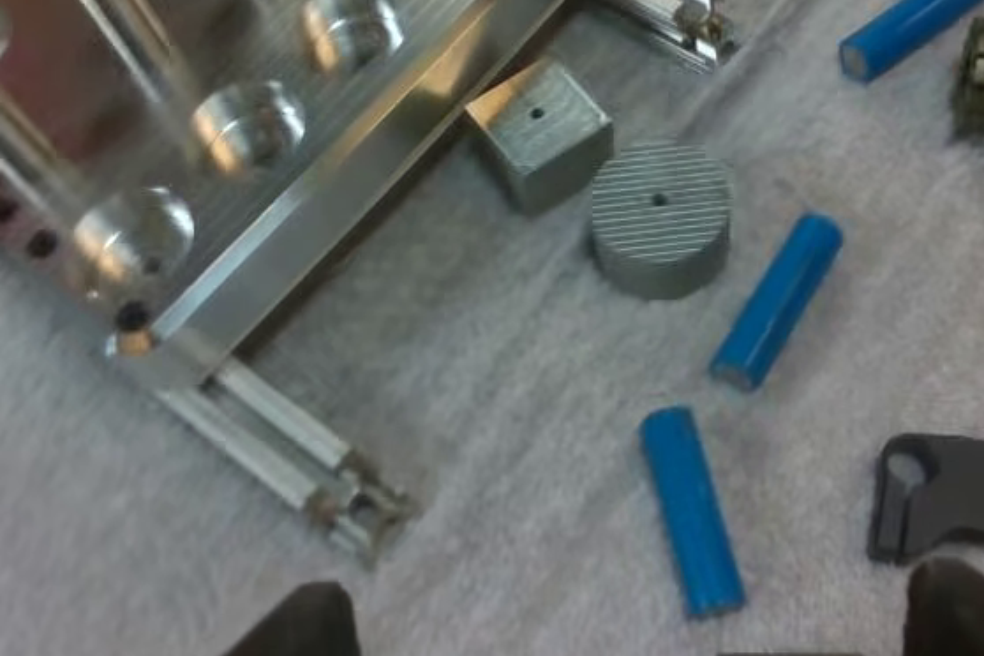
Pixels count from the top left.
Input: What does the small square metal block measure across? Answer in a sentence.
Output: Side to side, the width of the small square metal block is about 4.4 cm.
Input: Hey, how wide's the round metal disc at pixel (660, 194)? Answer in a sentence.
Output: From the image, the width of the round metal disc at pixel (660, 194) is estimated at 4.6 cm.
